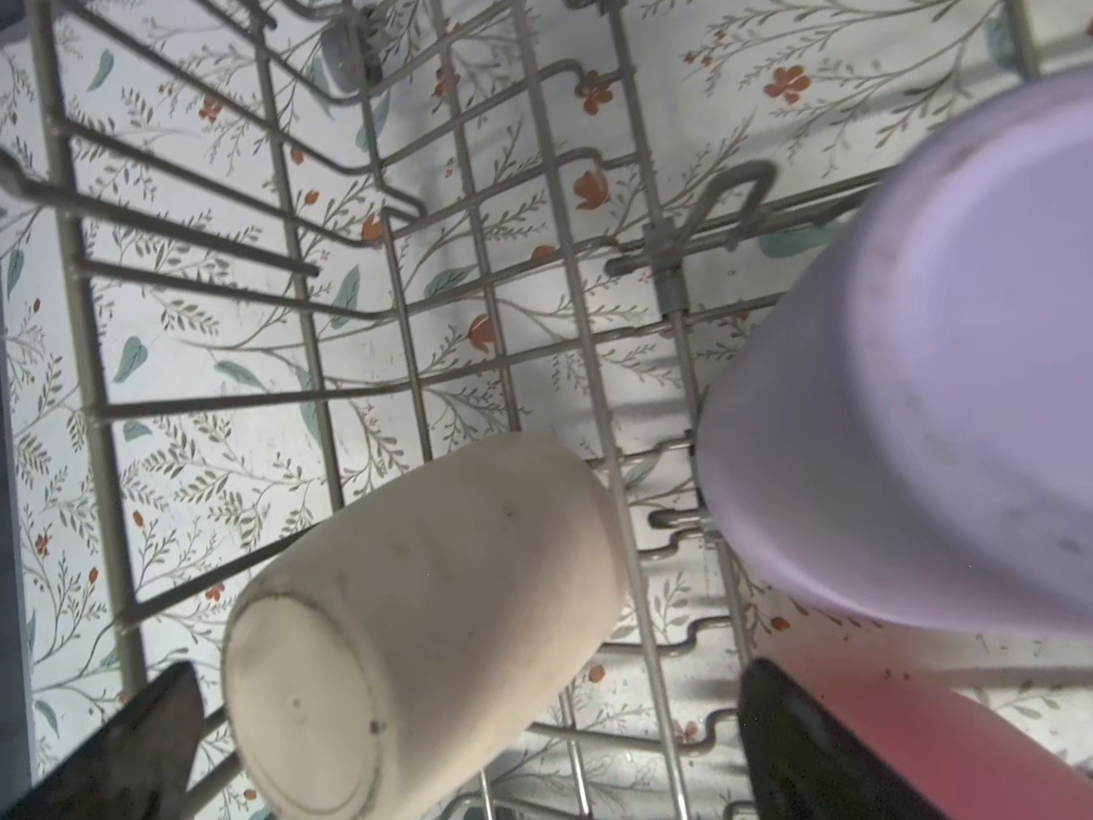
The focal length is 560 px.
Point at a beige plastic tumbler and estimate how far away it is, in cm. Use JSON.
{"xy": [409, 638], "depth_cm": 11.1}
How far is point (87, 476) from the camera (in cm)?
34.4
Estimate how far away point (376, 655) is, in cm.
10.6
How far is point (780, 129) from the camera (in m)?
0.215
